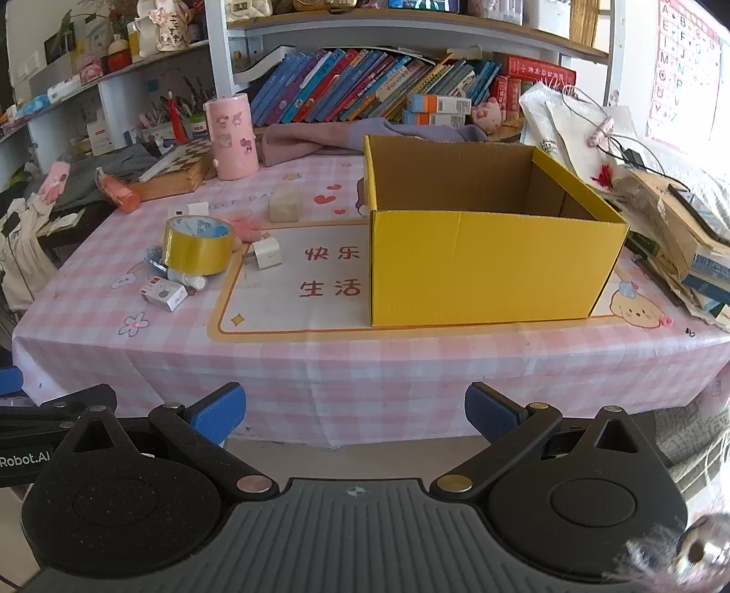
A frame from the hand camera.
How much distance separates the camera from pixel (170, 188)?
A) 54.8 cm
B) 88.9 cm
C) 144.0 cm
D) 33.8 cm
A
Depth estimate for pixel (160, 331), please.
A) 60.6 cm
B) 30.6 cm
B
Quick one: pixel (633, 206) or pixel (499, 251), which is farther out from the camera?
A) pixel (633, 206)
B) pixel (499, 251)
A
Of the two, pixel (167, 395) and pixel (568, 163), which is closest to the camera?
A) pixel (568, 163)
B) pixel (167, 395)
B
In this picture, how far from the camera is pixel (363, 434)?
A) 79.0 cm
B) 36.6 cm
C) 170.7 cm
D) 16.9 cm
B
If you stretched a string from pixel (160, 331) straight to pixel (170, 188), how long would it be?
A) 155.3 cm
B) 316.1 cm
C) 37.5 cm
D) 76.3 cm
C
